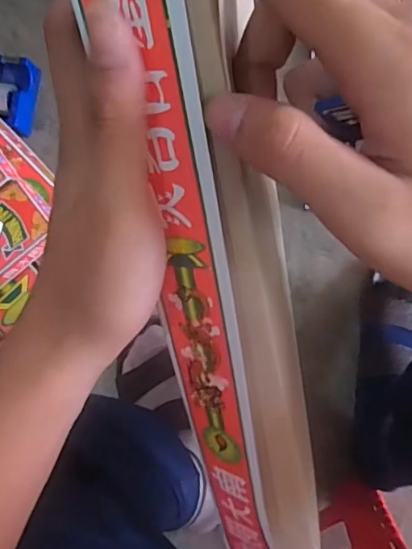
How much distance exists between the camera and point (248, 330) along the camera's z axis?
0.227 m

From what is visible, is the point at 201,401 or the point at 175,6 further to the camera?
the point at 201,401

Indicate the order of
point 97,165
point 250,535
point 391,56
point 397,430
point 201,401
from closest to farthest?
point 391,56
point 97,165
point 201,401
point 250,535
point 397,430

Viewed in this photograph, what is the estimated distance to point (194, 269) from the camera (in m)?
0.213

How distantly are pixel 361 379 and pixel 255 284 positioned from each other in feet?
1.666

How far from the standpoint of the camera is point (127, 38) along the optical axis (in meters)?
0.168

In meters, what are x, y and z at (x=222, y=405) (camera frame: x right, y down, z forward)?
(0.007, 0.059, 0.246)

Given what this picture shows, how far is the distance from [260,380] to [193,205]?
8.8 centimetres

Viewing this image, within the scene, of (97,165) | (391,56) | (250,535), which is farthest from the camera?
(250,535)

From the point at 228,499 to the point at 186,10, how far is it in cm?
22.9

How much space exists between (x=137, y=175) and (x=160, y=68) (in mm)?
36

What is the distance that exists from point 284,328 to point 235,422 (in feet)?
0.155

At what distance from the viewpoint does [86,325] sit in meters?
0.202

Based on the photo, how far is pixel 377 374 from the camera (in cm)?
64.9

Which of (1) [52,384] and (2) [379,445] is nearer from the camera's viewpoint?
(1) [52,384]

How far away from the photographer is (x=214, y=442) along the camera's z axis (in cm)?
26.2

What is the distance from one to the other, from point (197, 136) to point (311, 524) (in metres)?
0.221

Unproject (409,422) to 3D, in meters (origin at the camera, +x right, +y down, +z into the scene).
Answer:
(0.209, 0.152, 0.562)

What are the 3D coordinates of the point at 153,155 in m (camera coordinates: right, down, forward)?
(-0.019, -0.043, 0.193)

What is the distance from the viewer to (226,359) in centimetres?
22.9

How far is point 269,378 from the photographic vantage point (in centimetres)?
24.0

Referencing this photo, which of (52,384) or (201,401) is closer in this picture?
(52,384)

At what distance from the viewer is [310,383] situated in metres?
0.727
